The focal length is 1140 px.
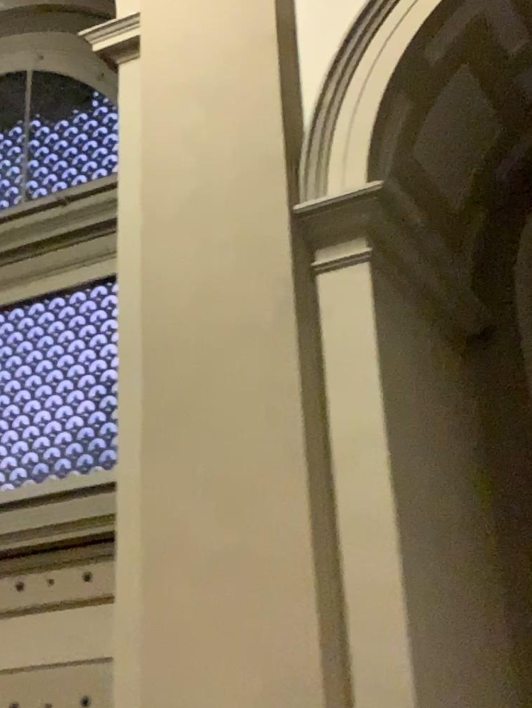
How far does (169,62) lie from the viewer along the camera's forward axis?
3.88 metres

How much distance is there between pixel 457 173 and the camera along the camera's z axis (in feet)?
13.6

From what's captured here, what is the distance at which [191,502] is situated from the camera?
129 inches

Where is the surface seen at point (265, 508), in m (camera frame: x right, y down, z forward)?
(0.00, 0.42, 3.17)

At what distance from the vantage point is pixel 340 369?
3266mm

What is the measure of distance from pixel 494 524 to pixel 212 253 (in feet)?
4.30

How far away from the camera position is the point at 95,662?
190 inches

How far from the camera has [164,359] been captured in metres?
3.49

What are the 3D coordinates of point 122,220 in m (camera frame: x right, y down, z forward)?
(-0.48, -0.44, 3.75)

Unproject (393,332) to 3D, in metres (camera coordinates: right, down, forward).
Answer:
(0.38, -0.06, 3.41)

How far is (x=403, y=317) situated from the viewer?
353cm

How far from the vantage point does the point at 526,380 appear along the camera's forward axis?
13.8ft

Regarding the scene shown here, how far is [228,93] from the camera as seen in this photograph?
3.70 meters
